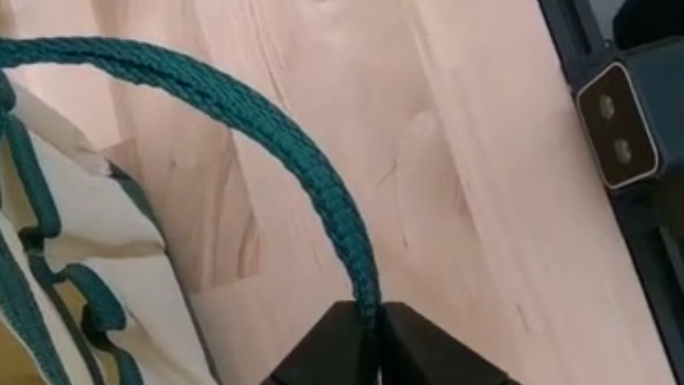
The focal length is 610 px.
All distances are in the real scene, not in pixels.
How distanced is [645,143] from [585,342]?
0.087m

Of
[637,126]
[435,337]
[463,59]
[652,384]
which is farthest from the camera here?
[463,59]

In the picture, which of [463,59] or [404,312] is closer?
[404,312]

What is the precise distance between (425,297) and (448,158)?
62 millimetres

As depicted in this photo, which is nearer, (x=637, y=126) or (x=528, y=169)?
(x=637, y=126)

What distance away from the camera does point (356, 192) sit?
0.897 ft

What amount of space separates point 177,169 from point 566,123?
0.577 ft

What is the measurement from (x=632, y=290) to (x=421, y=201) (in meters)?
0.095

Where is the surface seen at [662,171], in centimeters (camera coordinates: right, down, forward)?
(11.1, -0.7, 21.5)

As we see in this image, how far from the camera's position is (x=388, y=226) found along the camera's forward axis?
26.9 centimetres

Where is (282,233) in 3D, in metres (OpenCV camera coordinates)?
(-0.027, 0.019, 0.272)

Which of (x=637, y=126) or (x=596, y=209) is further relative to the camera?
(x=596, y=209)

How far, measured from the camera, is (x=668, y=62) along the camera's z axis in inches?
8.52

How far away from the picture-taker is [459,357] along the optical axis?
81mm

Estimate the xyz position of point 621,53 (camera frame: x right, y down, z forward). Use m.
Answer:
(0.099, -0.049, 0.223)

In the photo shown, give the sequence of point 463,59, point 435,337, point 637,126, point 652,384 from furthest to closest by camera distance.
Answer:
point 463,59
point 652,384
point 637,126
point 435,337

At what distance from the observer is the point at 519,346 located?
255 millimetres

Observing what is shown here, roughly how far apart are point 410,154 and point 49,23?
0.627 ft

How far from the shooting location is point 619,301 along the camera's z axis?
10.04 inches

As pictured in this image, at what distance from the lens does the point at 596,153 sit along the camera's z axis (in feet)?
0.833

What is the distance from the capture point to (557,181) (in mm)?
266

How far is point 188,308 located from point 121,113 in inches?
3.93

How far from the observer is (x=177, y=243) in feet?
0.905
